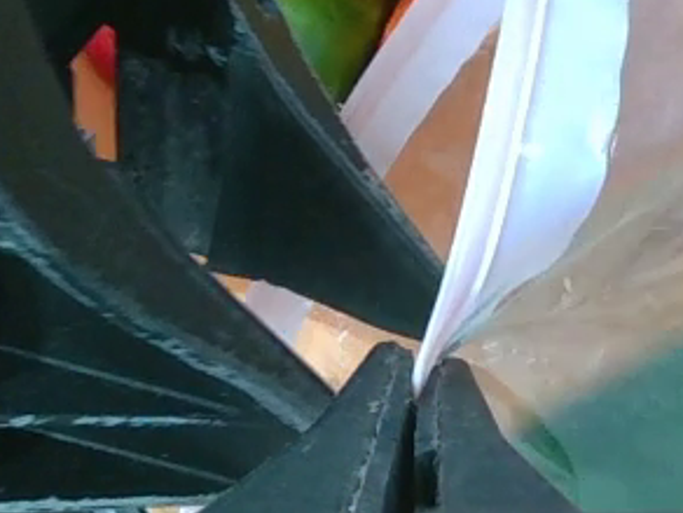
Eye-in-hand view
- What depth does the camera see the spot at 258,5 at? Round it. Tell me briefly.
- The distance from the camera to the spot at 258,5 is 7 inches.
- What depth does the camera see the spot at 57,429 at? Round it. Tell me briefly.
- The distance from the camera to the spot at 57,429 is 7 inches.
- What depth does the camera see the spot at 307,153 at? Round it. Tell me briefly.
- The distance from the camera to the spot at 307,153 is 7 inches.
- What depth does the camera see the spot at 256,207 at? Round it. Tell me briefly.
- The distance from the camera to the spot at 256,207 is 8 inches.
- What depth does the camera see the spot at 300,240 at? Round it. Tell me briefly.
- The distance from the camera to the spot at 300,240 is 8 inches.
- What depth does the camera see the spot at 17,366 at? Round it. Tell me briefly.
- The distance from the camera to the spot at 17,366 is 7 inches.
